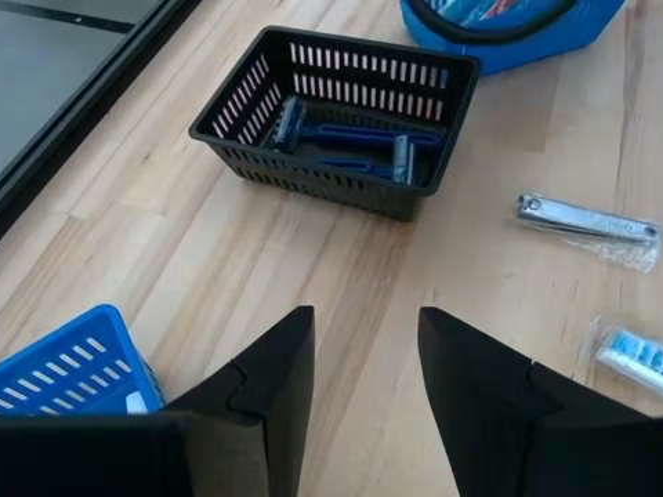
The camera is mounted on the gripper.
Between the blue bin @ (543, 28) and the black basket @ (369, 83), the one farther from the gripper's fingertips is the blue bin.
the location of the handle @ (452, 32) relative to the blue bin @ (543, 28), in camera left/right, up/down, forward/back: 6.7 centimeters left, 0.9 centimeters down and 1.1 centimeters back
